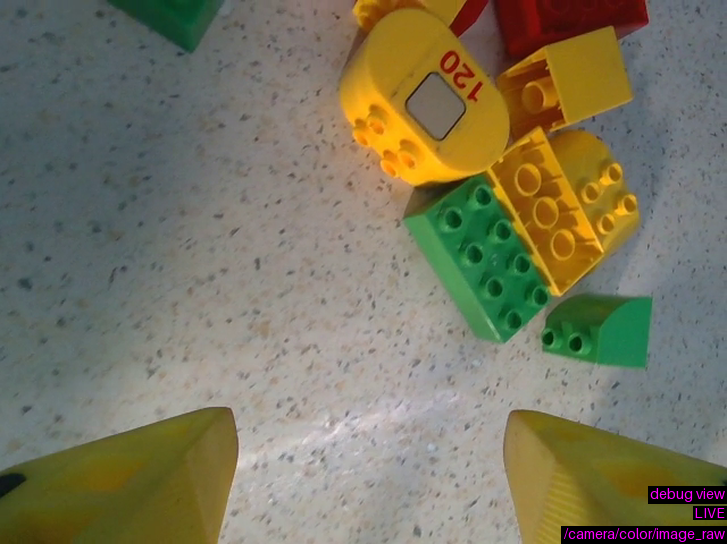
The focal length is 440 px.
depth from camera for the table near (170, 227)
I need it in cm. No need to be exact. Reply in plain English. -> Roughly 15 cm.
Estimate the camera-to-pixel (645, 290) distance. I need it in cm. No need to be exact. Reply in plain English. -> 23 cm.
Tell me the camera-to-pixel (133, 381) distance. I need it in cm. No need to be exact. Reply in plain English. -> Around 15 cm.
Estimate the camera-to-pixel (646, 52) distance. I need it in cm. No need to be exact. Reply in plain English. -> Depth: 23 cm.
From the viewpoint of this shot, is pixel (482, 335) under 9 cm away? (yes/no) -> No.
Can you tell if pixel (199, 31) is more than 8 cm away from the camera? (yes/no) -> Yes.
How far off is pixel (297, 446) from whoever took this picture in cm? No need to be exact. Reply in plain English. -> About 17 cm from the camera.
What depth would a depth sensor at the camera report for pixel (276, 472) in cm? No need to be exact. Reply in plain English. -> 17 cm from the camera.
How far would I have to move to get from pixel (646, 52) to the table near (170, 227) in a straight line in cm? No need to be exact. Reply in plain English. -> Best guess: 25 cm.
